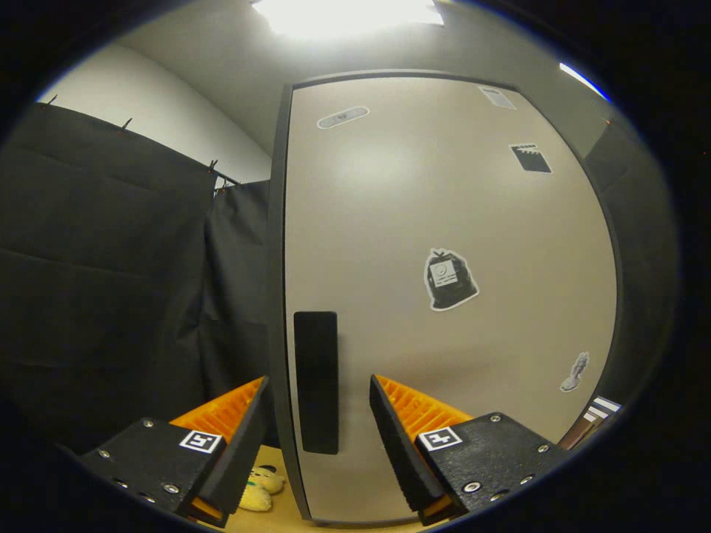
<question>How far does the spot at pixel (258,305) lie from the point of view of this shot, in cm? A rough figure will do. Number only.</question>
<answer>103</answer>
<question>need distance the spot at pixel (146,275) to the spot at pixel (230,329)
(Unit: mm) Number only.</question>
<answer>514</answer>
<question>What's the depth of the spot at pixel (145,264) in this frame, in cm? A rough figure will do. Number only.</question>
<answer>79</answer>
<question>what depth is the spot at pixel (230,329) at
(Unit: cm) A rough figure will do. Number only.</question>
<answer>98</answer>
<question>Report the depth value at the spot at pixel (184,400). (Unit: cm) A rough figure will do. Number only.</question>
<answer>70</answer>
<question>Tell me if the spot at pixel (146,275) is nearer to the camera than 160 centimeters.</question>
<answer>yep</answer>
